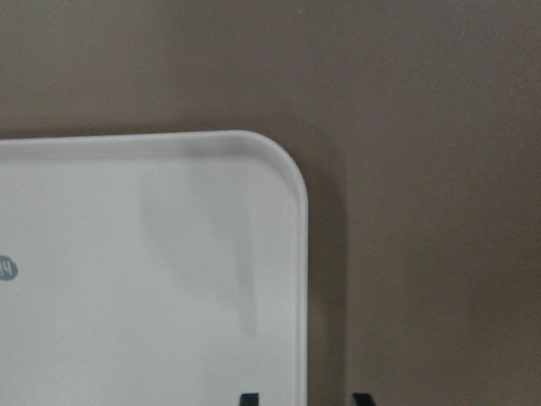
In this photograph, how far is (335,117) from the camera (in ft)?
0.590

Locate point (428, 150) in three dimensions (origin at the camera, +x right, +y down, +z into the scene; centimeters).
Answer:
(6.8, -2.2, 17.0)

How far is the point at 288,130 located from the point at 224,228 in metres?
0.059

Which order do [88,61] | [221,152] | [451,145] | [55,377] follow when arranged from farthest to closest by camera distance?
[55,377], [88,61], [221,152], [451,145]

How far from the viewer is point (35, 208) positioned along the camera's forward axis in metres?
0.236

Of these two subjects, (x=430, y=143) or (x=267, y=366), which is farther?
(x=267, y=366)

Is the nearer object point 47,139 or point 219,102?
point 219,102

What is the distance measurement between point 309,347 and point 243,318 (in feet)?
0.117

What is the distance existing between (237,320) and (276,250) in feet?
0.141

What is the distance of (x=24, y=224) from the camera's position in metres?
0.240

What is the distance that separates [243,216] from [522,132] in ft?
0.415

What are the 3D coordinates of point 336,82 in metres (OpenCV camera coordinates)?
(0.030, -0.054, 0.178)

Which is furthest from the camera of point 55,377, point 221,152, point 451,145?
point 55,377

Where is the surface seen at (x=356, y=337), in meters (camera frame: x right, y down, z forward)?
(0.040, 0.065, 0.186)

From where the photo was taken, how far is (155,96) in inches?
8.20

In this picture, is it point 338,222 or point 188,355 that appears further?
point 188,355

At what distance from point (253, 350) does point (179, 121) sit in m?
0.124

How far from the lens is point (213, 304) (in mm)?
205

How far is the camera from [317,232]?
7.34 inches

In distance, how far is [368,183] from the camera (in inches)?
7.01

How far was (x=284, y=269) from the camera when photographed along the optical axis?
0.191m

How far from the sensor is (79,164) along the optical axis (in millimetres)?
223

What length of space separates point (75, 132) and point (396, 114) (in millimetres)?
176
